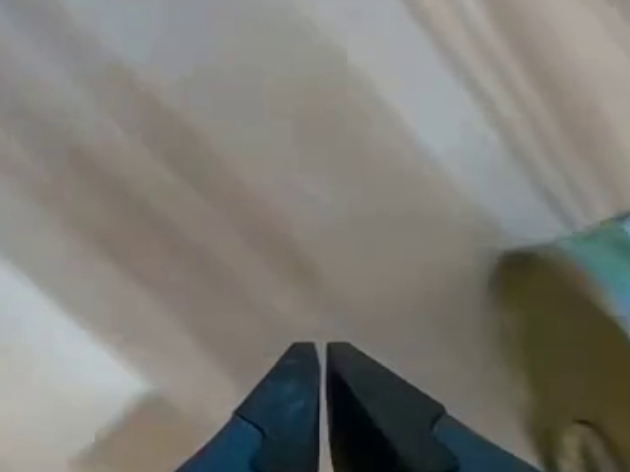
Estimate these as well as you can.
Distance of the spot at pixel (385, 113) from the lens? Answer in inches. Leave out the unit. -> 5.0
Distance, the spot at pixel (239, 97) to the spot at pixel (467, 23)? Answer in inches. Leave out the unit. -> 2.0
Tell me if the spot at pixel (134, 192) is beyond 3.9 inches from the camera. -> yep
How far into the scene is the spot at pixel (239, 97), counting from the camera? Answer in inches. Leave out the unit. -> 4.8
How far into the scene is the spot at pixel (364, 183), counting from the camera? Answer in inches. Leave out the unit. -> 5.1
